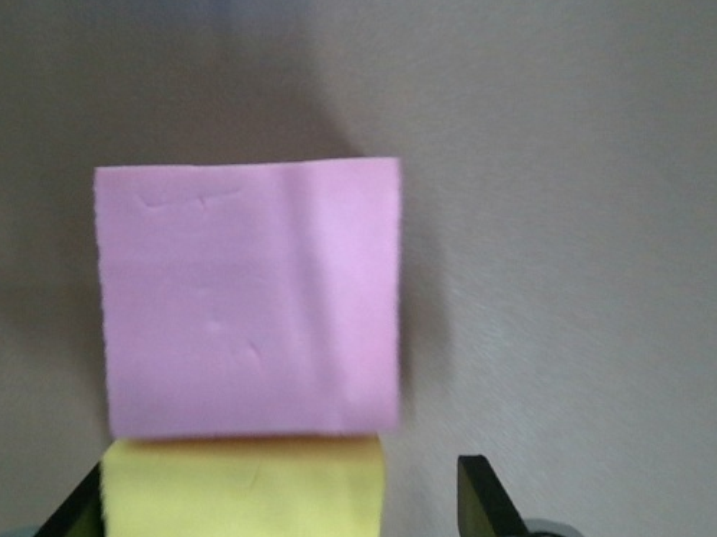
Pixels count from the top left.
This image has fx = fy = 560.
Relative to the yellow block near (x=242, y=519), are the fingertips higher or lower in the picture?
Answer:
higher
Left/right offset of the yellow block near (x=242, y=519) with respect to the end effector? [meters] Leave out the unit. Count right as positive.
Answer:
-0.009
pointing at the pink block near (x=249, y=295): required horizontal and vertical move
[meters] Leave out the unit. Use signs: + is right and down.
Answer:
(-0.006, -0.058)
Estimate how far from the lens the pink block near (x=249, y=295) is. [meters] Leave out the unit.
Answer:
0.114
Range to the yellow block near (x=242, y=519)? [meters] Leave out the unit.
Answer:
0.123
